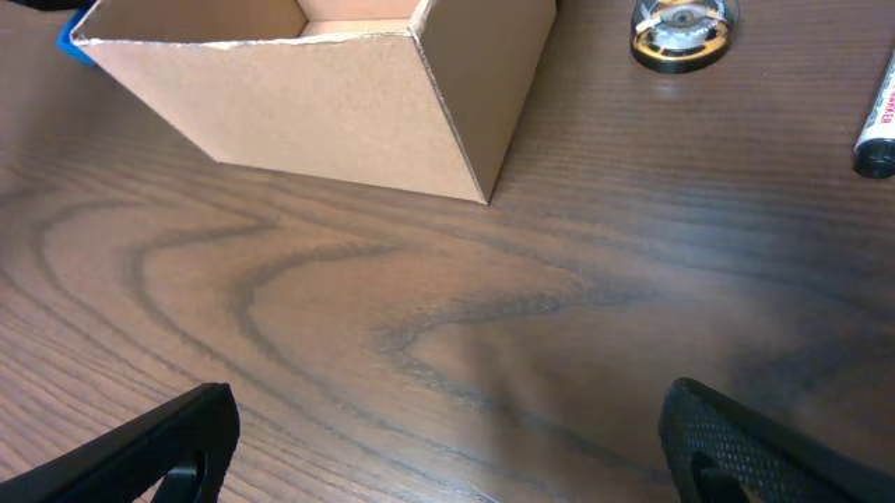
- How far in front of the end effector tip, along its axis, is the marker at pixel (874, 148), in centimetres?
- around 9.6 cm
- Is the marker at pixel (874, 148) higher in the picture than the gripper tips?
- yes
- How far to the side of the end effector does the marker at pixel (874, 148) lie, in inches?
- right 6.2 in
